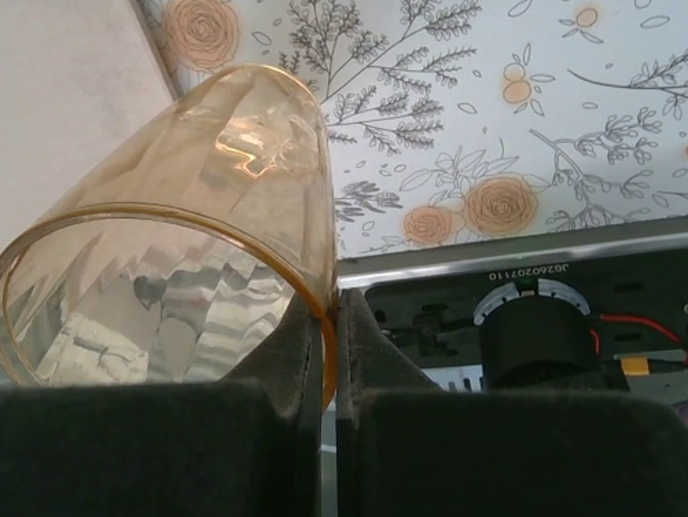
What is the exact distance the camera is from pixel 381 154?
287 millimetres

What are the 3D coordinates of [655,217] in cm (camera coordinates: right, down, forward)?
(16.7, -2.2, 28.7)

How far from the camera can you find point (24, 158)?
0.315 metres

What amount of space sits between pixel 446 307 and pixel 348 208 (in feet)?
0.296

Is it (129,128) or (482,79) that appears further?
(129,128)

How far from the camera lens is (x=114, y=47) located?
0.265m

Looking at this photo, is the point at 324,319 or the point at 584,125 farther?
the point at 584,125

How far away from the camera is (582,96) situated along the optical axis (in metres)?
0.254

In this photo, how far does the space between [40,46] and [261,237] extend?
0.226 meters

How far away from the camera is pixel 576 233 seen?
30.3 cm

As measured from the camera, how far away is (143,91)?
278 mm

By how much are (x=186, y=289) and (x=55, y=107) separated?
0.592 feet

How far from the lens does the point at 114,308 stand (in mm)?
165

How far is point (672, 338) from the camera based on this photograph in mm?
326

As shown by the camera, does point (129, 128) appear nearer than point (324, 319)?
No

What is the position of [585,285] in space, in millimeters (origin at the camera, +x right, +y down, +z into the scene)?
(139, 15, 311)

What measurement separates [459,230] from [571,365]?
0.092 meters

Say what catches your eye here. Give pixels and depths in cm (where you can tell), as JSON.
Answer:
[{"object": "counter", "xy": [517, 65], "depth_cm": 24.9}, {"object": "glass", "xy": [175, 257]}]
